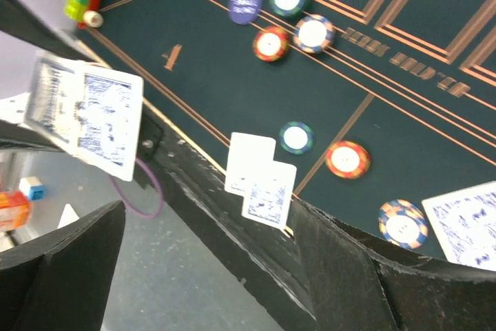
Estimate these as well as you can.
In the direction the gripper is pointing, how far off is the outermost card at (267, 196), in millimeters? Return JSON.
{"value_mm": 174}
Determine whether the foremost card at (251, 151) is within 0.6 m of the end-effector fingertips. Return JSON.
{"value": true}
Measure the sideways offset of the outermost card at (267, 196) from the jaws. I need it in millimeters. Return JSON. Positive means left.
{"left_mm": -82}
